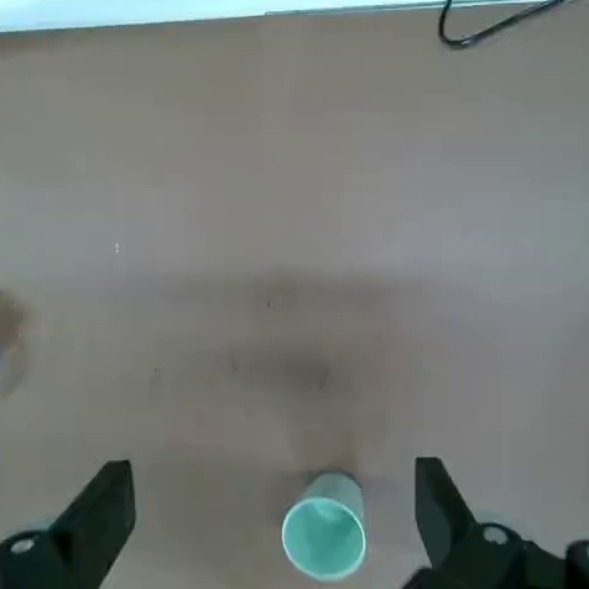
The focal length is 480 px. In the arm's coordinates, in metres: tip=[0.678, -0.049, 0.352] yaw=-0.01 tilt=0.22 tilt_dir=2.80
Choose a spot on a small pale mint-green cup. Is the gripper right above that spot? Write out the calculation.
Small pale mint-green cup: pixel (323, 536)
Spot straight below the gripper: (366, 330)
Offset right in the picture ~ -0.040 m
Offset up in the picture ~ -0.206 m
Picture right, in the arm's axes = (cos(yaw), sin(yaw)) = (cos(-0.01), sin(-0.01)) = (1.000, -0.010)
Picture up, in the arm's axes = (-sin(yaw), cos(yaw)) = (0.010, 1.000)
Move = offset right * picture right + offset up * picture up = -0.040 * (1.000, -0.010) + (-0.206) * (0.010, 1.000) = (-0.042, -0.206) m
New position = tip + move = (0.678, -0.049) + (-0.042, -0.206) = (0.636, -0.255) m
Distance to move = sqrt((-0.042)**2 + (-0.206)**2) = 0.210 m
Lined up (within 0.02 m)? 0.210 >= 0.02, so no
